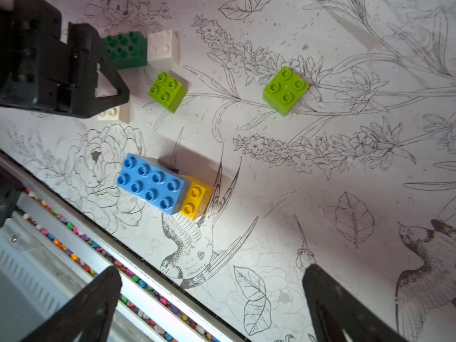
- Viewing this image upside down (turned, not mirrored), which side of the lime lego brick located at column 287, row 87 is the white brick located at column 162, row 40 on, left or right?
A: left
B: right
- B: right
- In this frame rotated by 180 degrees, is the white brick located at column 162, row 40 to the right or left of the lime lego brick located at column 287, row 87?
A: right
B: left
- A: right
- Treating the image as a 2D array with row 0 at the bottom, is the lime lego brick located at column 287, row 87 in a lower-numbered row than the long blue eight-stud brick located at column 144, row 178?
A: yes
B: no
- B: no
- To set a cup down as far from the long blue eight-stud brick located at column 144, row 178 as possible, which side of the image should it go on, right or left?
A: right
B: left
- A: right
